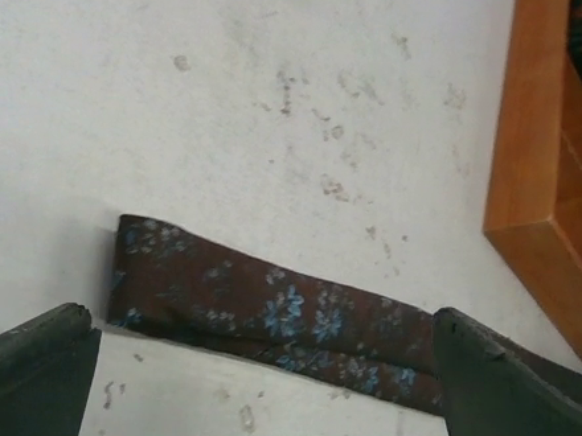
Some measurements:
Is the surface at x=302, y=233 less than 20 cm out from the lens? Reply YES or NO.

NO.

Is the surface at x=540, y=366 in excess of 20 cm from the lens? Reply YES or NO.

NO.

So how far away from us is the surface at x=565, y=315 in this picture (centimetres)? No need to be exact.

About 47 cm.

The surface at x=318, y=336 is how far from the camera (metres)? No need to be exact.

About 0.24 m.

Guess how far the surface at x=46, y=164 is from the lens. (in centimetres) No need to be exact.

About 18 cm.

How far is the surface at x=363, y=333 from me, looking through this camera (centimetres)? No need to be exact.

About 27 cm.

